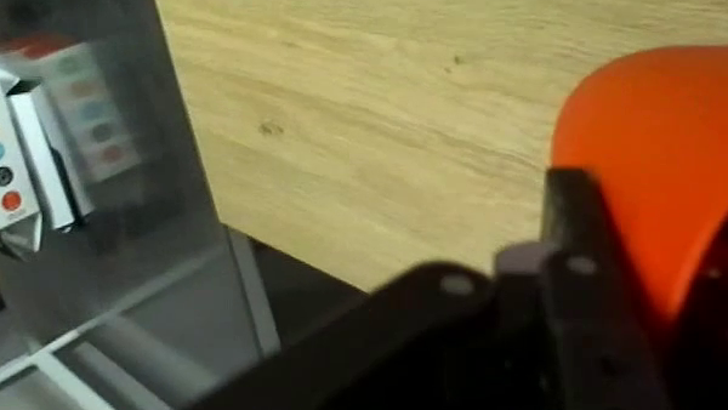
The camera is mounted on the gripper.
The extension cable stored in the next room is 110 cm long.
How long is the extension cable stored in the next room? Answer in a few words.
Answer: 110 cm
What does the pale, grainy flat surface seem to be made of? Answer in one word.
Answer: Wood
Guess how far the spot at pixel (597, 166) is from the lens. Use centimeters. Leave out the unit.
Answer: 16
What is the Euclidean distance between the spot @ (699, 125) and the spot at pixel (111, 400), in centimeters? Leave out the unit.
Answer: 122
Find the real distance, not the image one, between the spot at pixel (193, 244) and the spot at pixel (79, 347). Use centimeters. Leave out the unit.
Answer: 55
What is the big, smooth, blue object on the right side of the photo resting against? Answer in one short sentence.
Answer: The big, smooth object on the right is orange, not blue, and it's against the black gripper.
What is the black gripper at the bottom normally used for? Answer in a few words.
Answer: Grasping and holding things
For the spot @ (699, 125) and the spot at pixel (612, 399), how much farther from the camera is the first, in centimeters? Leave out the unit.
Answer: 4
